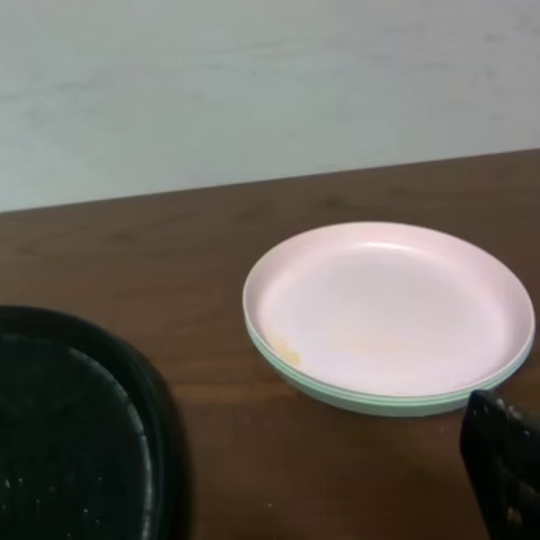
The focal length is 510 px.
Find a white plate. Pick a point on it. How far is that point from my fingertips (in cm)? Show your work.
Where the fingertips would meet: at (195, 443), depth: about 9.5 cm
White plate: at (390, 312), depth: about 35.8 cm
Forward = object depth - fingertip depth = 35.8 - 9.5 = 26.3 cm
Right of the fingertips: about 13.8 cm
Down from the fingertips: about 0.5 cm
Straight-line distance = sqrt(forward^2 + right^2 + down^2) = sqrt(26.3^2 + 13.8^2 + 0.5^2) = 29.7 cm
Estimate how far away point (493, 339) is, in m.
0.32
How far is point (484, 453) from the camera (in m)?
0.09
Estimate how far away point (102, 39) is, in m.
0.53
